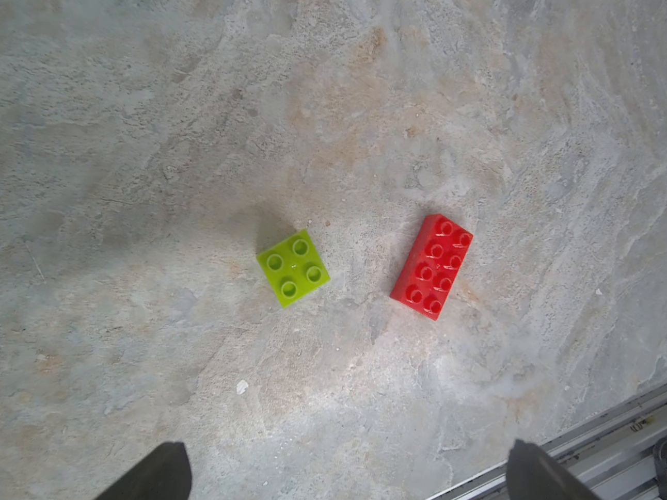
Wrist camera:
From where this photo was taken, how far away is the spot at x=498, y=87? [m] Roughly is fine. About 0.25m
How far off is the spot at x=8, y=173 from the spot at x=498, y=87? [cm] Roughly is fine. About 31cm
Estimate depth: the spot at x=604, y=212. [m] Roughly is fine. About 0.28m
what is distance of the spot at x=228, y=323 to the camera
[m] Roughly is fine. About 0.22m
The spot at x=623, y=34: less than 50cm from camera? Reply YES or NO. YES
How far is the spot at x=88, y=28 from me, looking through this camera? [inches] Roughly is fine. About 8in
